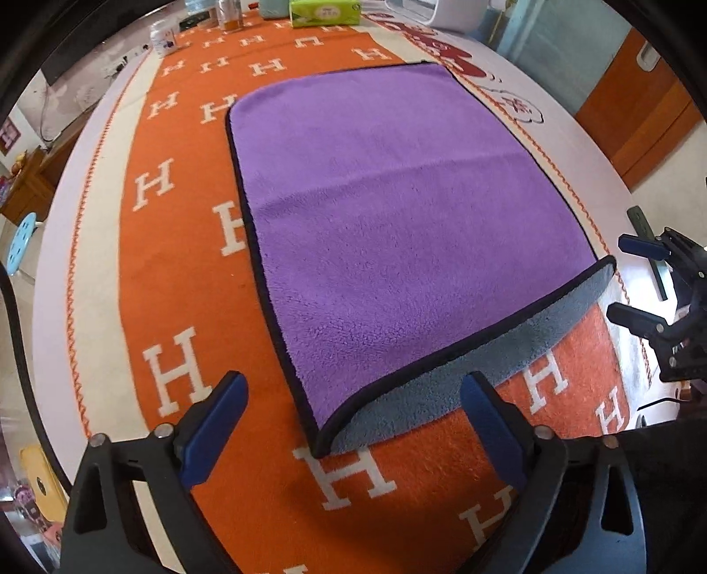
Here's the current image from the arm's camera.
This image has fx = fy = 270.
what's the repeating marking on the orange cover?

white letter h's

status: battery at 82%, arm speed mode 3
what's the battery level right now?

the battery is at 82%.

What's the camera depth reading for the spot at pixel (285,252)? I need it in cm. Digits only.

16.4

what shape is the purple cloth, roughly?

roughly rectangular with rounded corners

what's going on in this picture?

a two-sided cloth with dark trim is spread out on a covered table, with robot gripper jaws reaching in from the edges.

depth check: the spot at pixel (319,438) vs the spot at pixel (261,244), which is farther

spot at pixel (261,244)

